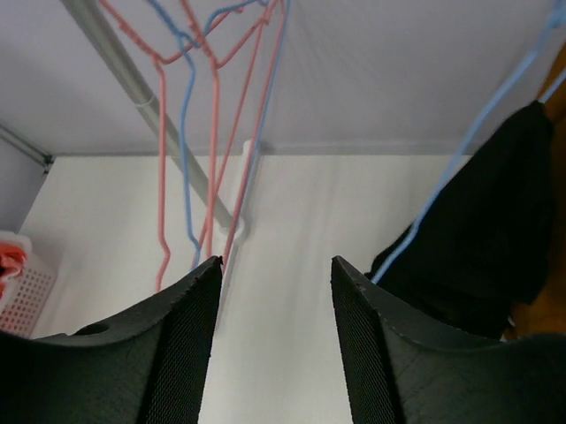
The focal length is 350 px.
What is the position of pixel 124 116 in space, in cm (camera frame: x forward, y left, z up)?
(67.6, 31.2, 19.4)

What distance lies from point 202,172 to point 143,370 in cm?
39.2

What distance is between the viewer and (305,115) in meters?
0.603

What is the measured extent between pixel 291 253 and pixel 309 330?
4.99 inches

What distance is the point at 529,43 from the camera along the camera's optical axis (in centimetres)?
42.8

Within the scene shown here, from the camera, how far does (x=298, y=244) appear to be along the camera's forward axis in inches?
22.97

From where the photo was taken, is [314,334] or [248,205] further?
[248,205]

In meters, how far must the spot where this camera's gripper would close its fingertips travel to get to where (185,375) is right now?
0.063

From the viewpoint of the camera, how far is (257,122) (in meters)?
0.618

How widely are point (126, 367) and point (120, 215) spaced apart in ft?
2.338

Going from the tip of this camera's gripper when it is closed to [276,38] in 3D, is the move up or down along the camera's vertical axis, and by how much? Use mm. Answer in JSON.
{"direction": "up", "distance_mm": 261}

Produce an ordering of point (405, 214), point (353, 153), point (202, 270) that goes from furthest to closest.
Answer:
point (353, 153) > point (405, 214) > point (202, 270)

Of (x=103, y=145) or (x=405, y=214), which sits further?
(x=103, y=145)

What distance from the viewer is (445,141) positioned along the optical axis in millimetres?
606

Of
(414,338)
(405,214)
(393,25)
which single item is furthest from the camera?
(405,214)

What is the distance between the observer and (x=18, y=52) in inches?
22.20

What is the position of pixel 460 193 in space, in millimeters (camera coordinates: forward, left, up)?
(301, -155, 19)

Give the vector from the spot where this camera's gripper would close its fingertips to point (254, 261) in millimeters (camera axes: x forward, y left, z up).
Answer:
(440, 45, -58)

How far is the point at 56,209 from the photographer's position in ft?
2.481

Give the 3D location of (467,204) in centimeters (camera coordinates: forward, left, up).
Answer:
(29.6, -15.8, 0.9)

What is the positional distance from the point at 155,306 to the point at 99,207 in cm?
73.0

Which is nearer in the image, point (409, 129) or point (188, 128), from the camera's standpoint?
point (409, 129)

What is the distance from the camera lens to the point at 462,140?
60.1 cm

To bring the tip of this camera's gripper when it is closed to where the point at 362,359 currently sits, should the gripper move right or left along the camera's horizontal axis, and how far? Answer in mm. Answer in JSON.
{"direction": "right", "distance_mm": 27}

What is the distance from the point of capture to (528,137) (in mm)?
298

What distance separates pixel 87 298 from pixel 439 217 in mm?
620

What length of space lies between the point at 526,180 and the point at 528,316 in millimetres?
202
